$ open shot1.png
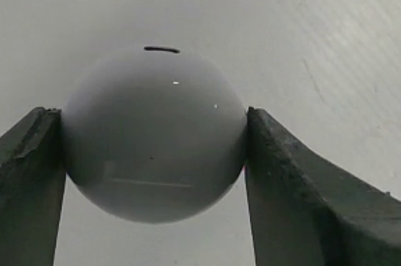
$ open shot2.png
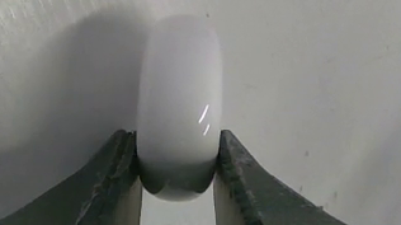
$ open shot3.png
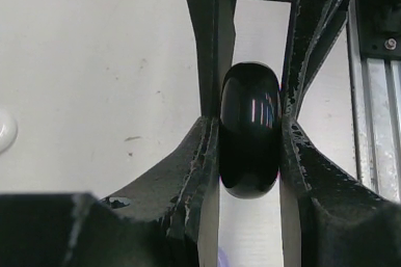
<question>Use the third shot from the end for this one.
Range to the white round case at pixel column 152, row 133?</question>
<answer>0.13 m</answer>
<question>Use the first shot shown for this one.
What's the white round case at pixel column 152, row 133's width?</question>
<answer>0.05 m</answer>
